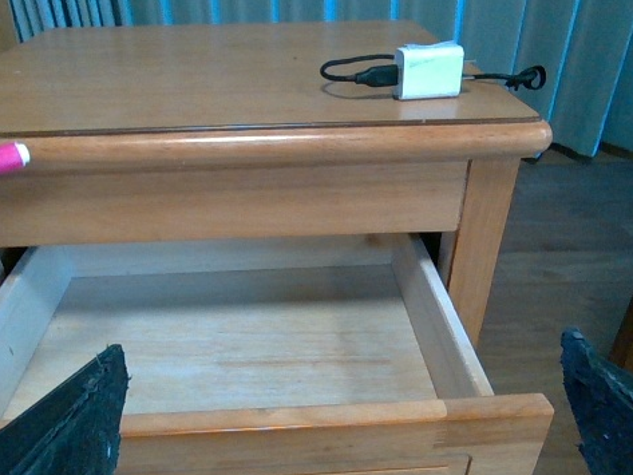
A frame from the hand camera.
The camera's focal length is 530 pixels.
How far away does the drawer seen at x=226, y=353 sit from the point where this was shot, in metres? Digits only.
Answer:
0.454
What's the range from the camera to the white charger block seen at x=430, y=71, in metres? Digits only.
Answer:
0.407
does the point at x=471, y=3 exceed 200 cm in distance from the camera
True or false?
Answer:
False.
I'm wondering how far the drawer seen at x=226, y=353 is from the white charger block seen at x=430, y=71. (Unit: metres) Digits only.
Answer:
0.282
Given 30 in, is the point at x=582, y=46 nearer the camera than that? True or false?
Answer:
False.
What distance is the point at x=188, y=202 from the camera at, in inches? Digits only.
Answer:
15.3
